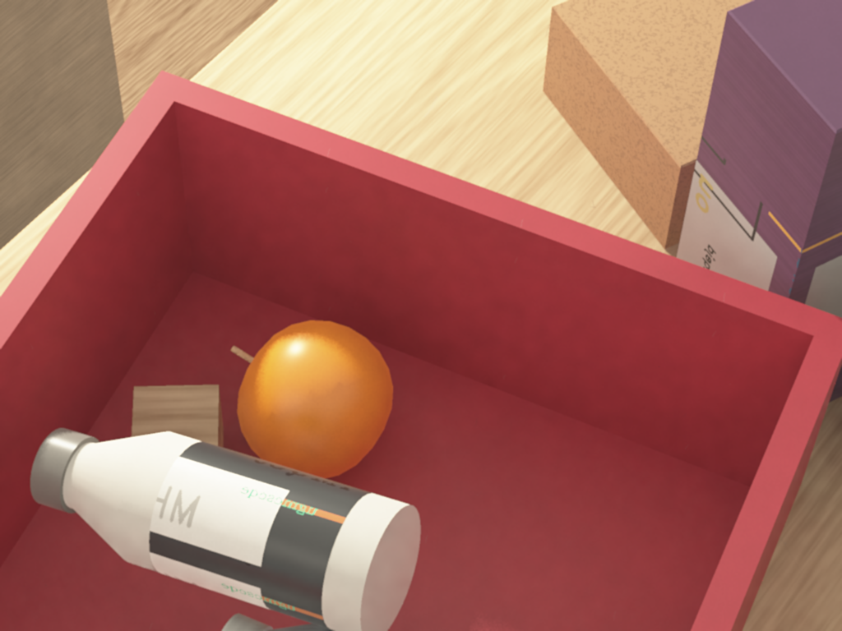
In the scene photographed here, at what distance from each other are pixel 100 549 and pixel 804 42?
0.352 meters

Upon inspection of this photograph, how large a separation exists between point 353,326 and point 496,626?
15.7 cm

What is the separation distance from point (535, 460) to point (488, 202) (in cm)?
12.9

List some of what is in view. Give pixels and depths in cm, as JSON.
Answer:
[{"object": "bottle", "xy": [238, 524], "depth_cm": 73.3}]

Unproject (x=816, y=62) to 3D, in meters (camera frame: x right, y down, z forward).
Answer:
(0.143, -0.091, 0.746)

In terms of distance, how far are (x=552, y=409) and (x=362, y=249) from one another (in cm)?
11.2

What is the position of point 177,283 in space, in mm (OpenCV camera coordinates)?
(-109, -14, 927)

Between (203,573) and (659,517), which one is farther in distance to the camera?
(659,517)

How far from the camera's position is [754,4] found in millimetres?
762

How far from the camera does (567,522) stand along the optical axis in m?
0.869

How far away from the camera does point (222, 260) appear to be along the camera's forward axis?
3.029ft

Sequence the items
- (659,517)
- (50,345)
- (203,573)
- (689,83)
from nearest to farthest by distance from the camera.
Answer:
(203,573) < (50,345) < (659,517) < (689,83)

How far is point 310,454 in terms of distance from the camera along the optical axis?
0.836m

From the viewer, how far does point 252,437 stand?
0.847m

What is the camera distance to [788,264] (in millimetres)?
797

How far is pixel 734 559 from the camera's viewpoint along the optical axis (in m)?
0.727

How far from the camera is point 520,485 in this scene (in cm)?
87.9

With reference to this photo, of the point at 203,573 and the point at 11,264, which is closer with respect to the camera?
the point at 203,573
